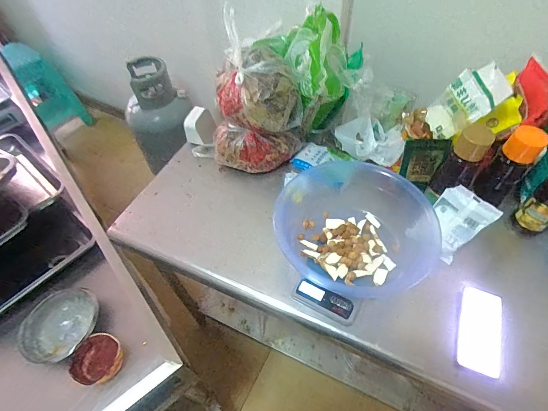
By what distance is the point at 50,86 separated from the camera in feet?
3.532

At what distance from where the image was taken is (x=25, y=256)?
33.19 inches

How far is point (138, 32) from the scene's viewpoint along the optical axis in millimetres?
1014

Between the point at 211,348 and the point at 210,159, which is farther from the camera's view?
the point at 211,348

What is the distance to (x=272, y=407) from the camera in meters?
1.163

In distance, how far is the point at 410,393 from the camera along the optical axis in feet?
3.435

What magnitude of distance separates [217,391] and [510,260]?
102.2 centimetres

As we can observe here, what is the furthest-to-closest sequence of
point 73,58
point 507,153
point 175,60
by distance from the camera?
point 175,60, point 73,58, point 507,153

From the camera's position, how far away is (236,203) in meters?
0.791

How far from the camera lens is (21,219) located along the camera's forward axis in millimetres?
777

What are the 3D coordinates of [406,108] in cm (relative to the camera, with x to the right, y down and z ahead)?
(34.1, -24.8, 83.0)

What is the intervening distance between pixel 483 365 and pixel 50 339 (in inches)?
34.14

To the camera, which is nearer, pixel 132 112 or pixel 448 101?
pixel 448 101

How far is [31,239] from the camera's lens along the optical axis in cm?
82.7

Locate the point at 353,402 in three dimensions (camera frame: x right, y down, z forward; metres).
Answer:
(0.273, 0.673, 1.114)

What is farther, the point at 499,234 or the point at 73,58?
the point at 73,58

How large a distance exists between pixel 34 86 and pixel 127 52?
0.298 m

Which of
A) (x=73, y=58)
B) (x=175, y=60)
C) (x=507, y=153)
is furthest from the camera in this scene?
(x=175, y=60)

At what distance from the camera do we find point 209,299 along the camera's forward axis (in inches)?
46.52

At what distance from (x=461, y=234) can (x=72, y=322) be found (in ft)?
2.835

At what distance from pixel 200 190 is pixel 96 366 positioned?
1.473ft

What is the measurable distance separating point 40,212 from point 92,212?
12.7 centimetres

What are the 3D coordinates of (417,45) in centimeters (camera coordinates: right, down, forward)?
(43.1, -47.8, 96.9)
